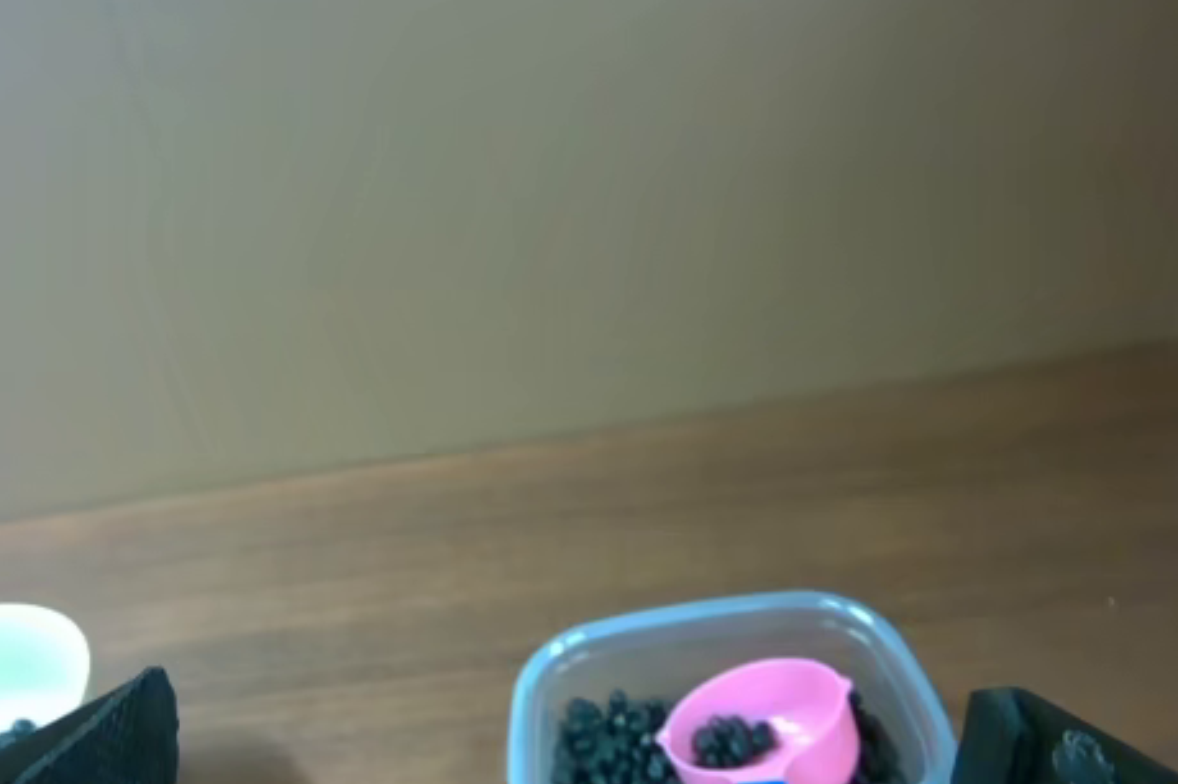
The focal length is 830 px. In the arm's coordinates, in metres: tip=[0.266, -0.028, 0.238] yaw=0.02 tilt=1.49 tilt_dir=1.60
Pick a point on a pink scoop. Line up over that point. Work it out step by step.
Pink scoop: pixel (790, 693)
Spot straight below the gripper: below the image
Gap right in the image ≈ 0.061 m
Gap up in the image ≈ 0.184 m
Image right, in the arm's axes = (cos(yaw), sin(yaw)) = (cos(0.02), sin(0.02)) = (1.000, 0.020)
Image up, in the arm's axes = (-sin(yaw), cos(yaw)) = (-0.020, 1.000)
Move = gap right × image right + gap up × image up = 0.061 × (1.000, 0.020) + 0.184 × (-0.020, 1.000) = (0.057, 0.185) m
New position = tip + move = (0.266, -0.028) + (0.057, 0.185) = (0.323, 0.157) m
Distance to move = √(0.057² + 0.185²) = 0.194 m
Already lined up (within 0.02 m)? 0.194 ≥ 0.02, so no
